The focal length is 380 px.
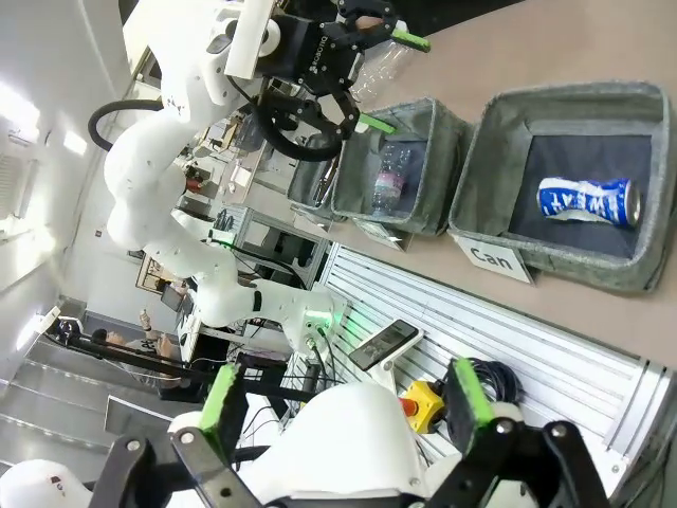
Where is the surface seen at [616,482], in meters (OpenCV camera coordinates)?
(0.376, 0.300, 0.351)

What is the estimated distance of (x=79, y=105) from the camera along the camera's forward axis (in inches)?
122.98

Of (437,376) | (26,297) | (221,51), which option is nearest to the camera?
(221,51)

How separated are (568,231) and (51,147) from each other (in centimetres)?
399.6

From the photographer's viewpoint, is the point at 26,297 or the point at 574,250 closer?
the point at 574,250

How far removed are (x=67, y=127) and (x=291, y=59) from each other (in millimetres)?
4003

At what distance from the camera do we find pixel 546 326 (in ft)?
1.803

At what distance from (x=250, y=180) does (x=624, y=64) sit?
210.9 cm

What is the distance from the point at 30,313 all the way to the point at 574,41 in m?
4.903

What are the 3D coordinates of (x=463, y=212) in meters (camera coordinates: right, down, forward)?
(0.176, -0.067, 0.513)

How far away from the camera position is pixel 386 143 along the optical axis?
0.840 metres

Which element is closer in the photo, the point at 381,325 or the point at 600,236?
the point at 600,236

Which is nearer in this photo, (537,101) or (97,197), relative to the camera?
(537,101)

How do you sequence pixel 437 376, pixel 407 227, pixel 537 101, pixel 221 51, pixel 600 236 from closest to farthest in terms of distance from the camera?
pixel 221 51 → pixel 600 236 → pixel 537 101 → pixel 407 227 → pixel 437 376

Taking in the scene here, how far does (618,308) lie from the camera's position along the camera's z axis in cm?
34.7

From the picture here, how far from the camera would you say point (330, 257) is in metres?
1.231

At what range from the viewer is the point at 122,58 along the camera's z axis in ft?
12.503

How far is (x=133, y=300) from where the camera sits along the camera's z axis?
198.86 inches

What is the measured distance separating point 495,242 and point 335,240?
0.551 m

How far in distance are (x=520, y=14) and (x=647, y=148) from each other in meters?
0.428

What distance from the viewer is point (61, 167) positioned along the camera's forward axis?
327.2cm

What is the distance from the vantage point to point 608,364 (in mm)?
438

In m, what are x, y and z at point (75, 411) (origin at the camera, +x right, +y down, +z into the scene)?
(-2.667, 1.529, 2.996)
